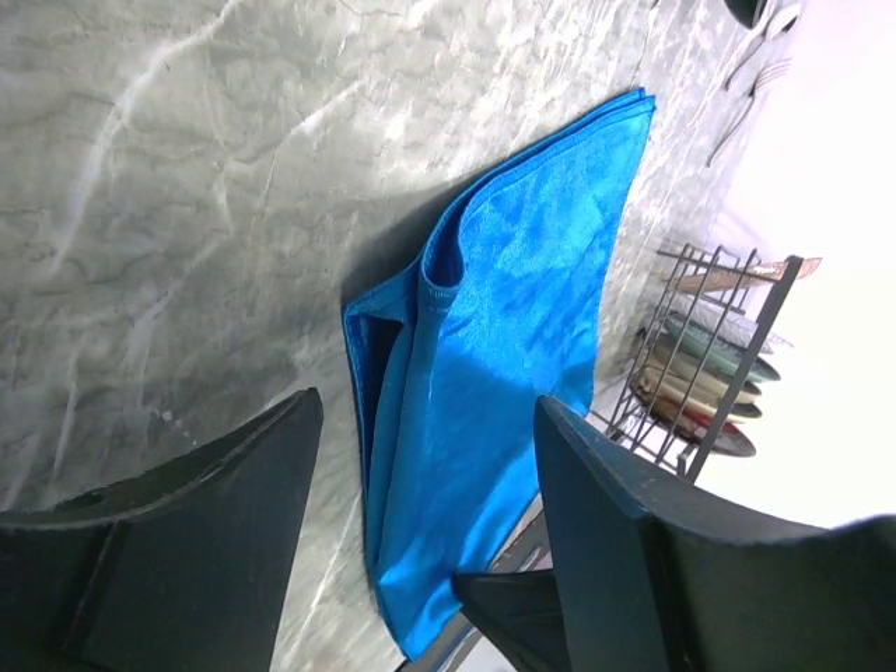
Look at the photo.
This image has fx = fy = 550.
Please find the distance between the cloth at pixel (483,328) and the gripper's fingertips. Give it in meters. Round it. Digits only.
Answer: 0.10
